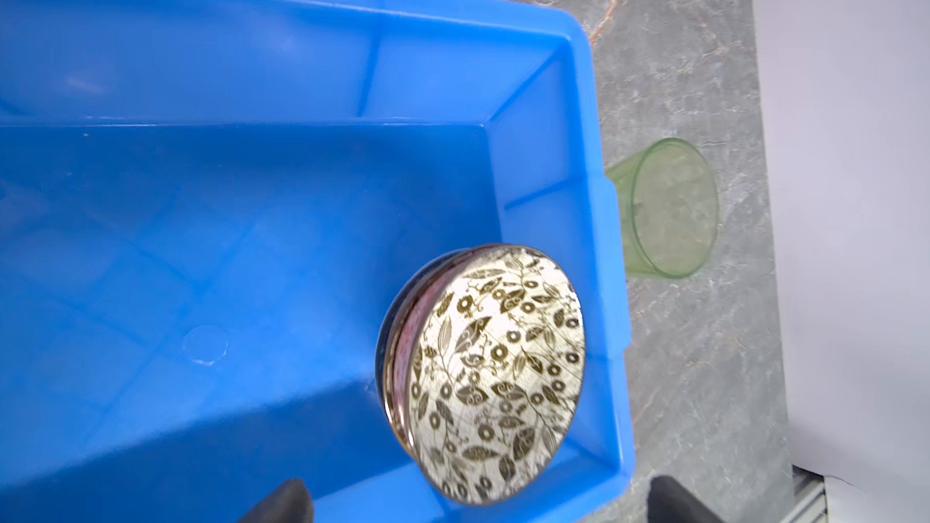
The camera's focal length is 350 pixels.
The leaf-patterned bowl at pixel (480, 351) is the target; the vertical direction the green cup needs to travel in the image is down.
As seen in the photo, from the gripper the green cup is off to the right.
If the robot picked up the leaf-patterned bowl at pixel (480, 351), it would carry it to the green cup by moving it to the right in the frame.
